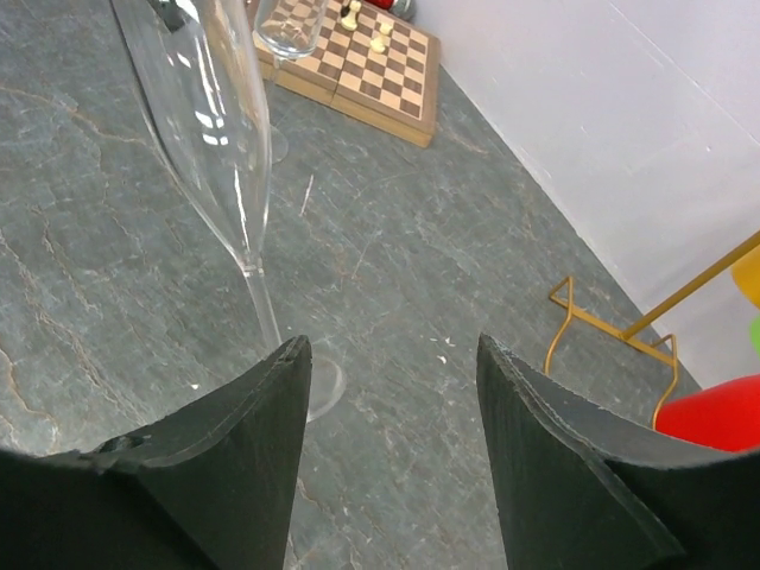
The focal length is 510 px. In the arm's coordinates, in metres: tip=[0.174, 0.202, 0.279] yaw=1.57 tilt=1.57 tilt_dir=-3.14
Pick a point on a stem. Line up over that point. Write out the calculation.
Stem: pixel (268, 321)
Where the gripper would land: (230, 545)
Error right in the image: about -0.004 m
Error up in the image: about 0.177 m
Image right, in the arm's axes = (cos(yaw), sin(yaw)) = (cos(1.57), sin(1.57)) = (0.001, 1.000)
Image up, in the arm's axes = (-sin(yaw), cos(yaw)) = (-1.000, 0.001)
Move = error right * image right + error up * image up = -0.004 * (0.001, 1.000) + 0.177 * (-1.000, 0.001) = (-0.177, -0.004) m
Goal = tip + move = (0.174, 0.202) + (-0.177, -0.004) = (-0.003, 0.198) m
Distance to move = sqrt((-0.177)^2 + (-0.004)^2) = 0.177 m
Already lined up (within 0.02 m)? 0.177 >= 0.02, so no
